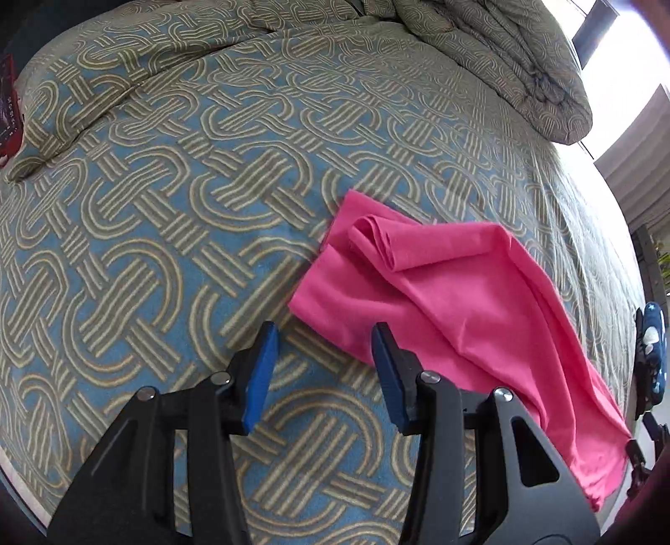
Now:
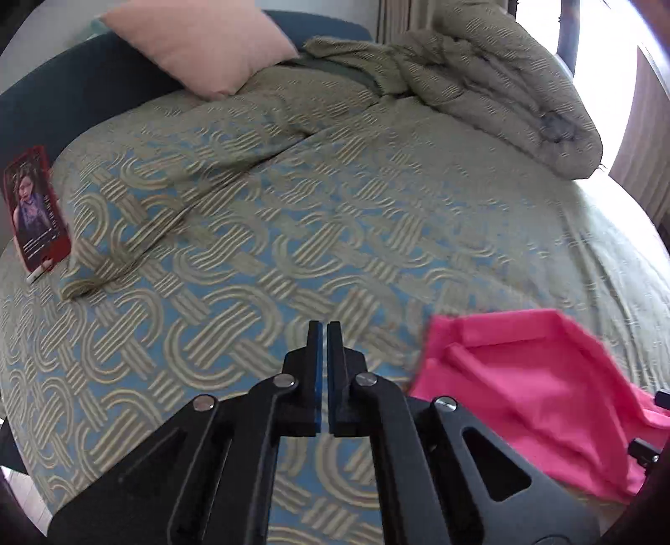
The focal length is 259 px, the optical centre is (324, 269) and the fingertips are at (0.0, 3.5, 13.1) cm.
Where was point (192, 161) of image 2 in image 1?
[145, 45]
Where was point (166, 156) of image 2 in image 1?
[122, 42]
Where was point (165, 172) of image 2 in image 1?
[117, 54]
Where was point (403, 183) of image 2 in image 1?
[356, 80]
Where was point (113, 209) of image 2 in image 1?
[64, 90]
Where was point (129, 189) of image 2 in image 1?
[81, 71]
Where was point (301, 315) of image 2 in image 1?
[211, 171]
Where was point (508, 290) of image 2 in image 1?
[446, 191]
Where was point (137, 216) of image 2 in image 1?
[85, 95]
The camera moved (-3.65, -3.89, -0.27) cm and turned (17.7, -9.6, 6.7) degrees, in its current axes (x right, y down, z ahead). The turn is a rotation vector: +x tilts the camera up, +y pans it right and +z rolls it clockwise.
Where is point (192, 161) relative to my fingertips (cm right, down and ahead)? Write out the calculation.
Match in image 1: (145, 45)
Lens distortion: too large to triangulate
Estimated depth ≈ 25.2 cm
Right of the camera ≈ -15.2 cm
Down from the camera ≈ -12.3 cm
Offset = (right, down, depth) − fingertips = (-15.2, -12.3, 25.2) − (0.0, 3.5, 13.1) = (-15.2, -15.8, 12.1) cm
Would closing now pinch that exact spot? no
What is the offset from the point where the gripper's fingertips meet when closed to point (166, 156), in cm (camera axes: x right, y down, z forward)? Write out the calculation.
Match in image 1: (122, 42)
Lens distortion: too large to triangulate
Estimated depth ≈ 23.4 cm
Right of the camera ≈ -18.0 cm
Down from the camera ≈ -12.8 cm
Offset = (right, down, depth) − fingertips = (-18.0, -12.8, 23.4) − (0.0, 3.5, 13.1) = (-18.0, -16.3, 10.3) cm
Would closing now pinch that exact spot? no
